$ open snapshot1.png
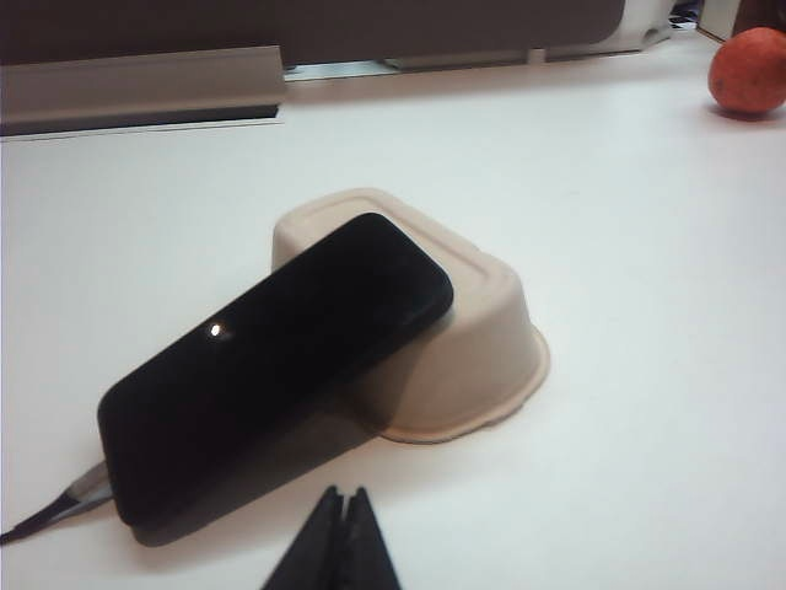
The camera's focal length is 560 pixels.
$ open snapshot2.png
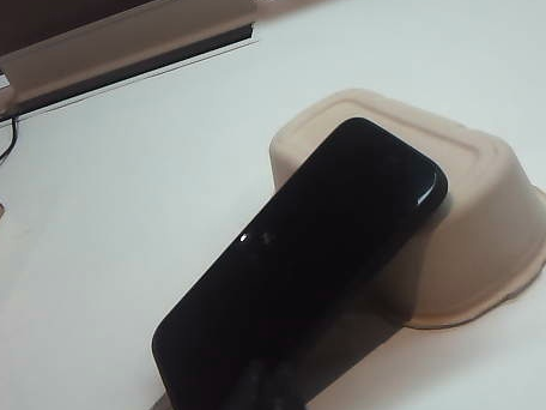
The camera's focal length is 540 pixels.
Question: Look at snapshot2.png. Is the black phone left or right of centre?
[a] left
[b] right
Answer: b

